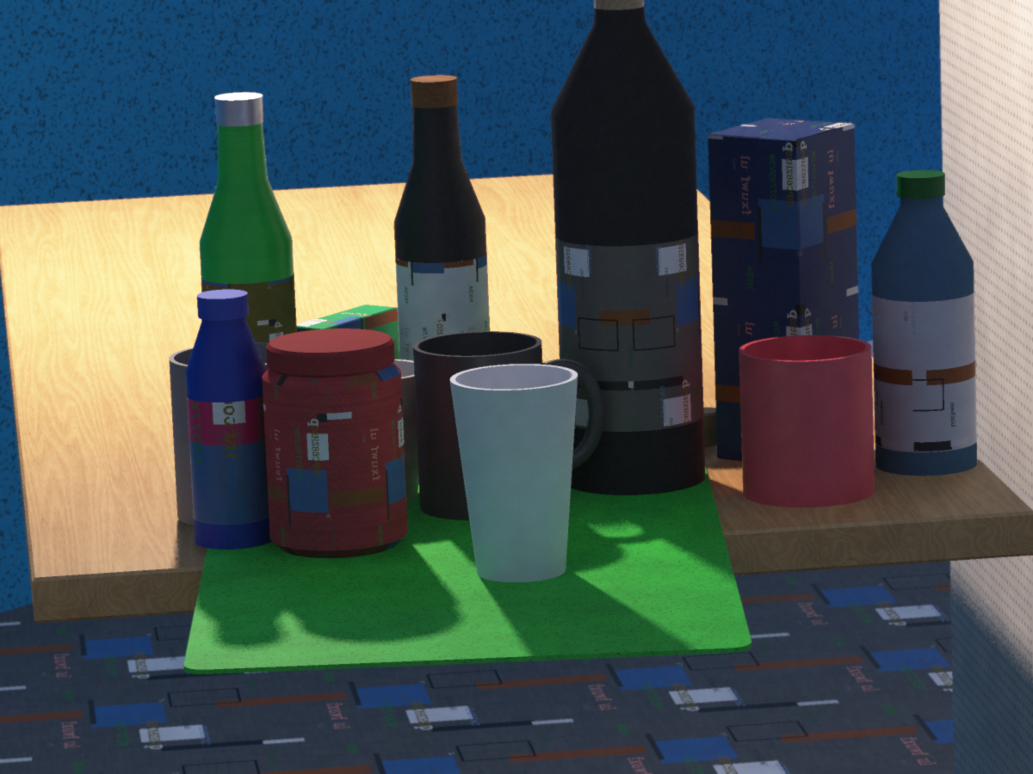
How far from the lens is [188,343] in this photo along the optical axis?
335.4 cm

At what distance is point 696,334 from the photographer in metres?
2.825

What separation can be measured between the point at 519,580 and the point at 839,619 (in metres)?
3.360

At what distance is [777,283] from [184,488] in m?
0.393

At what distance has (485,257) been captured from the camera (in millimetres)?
3001

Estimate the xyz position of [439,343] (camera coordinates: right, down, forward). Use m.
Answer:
(-0.047, -0.027, 2.813)

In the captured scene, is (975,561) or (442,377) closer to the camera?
(442,377)

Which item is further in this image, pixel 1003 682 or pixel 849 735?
pixel 849 735

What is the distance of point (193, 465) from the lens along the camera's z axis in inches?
107.22

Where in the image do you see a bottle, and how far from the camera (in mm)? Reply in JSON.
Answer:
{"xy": [227, 426], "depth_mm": 2705}

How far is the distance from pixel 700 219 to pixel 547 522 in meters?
1.204

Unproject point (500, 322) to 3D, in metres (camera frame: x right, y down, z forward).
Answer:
(-0.012, -0.047, 3.387)

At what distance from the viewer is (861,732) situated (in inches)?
214.01

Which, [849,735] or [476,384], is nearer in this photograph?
[476,384]

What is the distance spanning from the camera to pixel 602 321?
2.799 m

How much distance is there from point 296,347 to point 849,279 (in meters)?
0.409

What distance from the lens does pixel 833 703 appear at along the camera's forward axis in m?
5.563

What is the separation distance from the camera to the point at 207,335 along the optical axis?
270.5 cm
